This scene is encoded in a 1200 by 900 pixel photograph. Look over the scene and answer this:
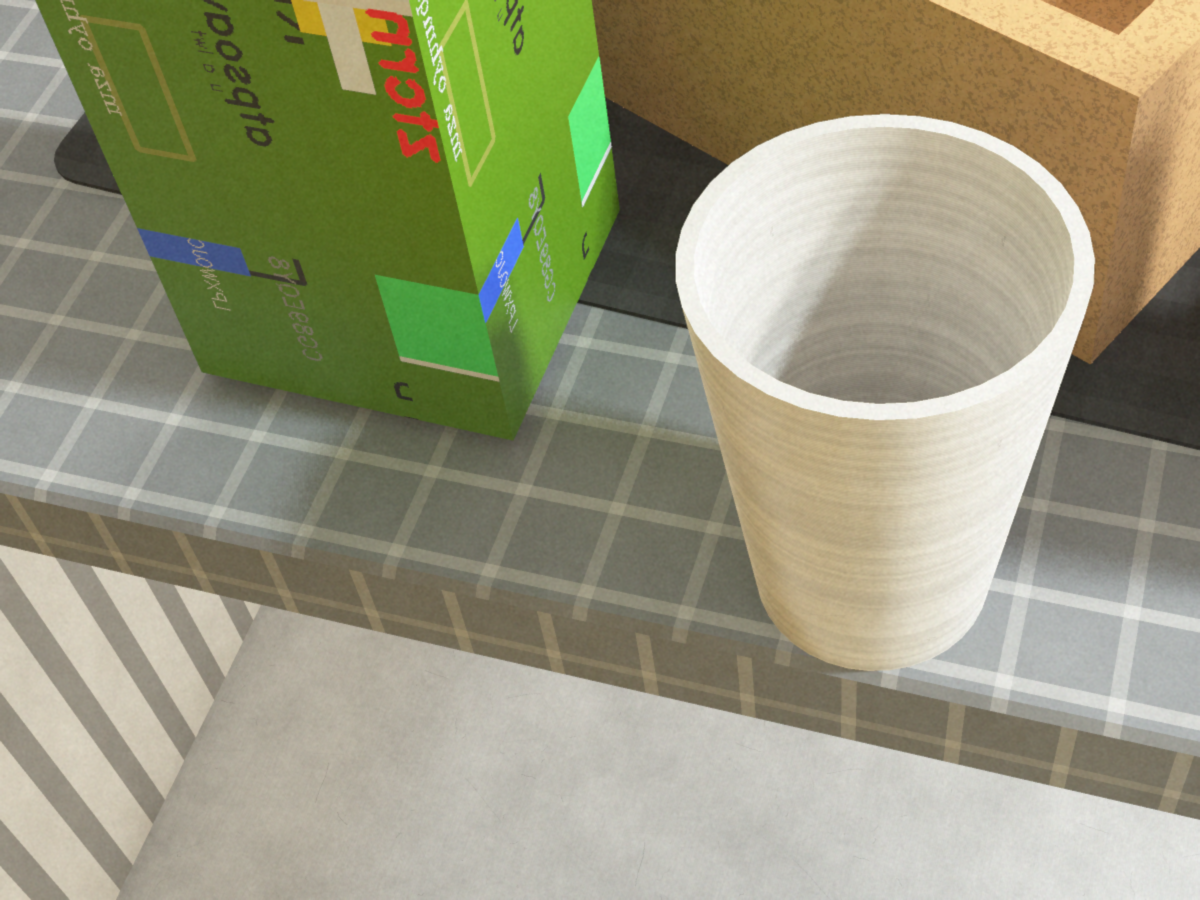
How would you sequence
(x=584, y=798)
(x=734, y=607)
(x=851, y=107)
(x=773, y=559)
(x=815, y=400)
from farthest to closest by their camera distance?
(x=584, y=798), (x=851, y=107), (x=734, y=607), (x=773, y=559), (x=815, y=400)

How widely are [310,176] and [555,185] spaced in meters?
0.061

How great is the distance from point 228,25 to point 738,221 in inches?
3.71

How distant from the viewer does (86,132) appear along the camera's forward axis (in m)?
0.454

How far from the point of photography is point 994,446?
0.274 meters

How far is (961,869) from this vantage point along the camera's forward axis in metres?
1.151

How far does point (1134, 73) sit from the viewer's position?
319 mm

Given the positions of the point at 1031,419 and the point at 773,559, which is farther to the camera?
the point at 773,559

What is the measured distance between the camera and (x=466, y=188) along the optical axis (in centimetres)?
32.4

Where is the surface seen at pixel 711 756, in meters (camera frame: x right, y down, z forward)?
(0.077, 0.212, 1.219)

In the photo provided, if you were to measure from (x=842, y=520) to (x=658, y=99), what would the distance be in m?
0.169

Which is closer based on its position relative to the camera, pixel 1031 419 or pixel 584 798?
pixel 1031 419

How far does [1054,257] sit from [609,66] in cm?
17.4

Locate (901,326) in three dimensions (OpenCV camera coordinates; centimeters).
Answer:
(5.6, -2.3, 32.8)

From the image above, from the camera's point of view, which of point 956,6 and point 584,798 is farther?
point 584,798

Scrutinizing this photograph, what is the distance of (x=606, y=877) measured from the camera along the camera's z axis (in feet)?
3.850

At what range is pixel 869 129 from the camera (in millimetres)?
297

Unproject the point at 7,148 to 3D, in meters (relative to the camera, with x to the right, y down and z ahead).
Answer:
(-0.153, -0.078, 0.456)

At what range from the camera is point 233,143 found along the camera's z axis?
0.329 meters

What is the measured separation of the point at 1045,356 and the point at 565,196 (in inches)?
5.57

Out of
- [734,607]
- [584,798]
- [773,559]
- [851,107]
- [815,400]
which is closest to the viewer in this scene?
[815,400]

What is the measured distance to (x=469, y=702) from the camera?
4.148 feet

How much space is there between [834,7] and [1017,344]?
91mm
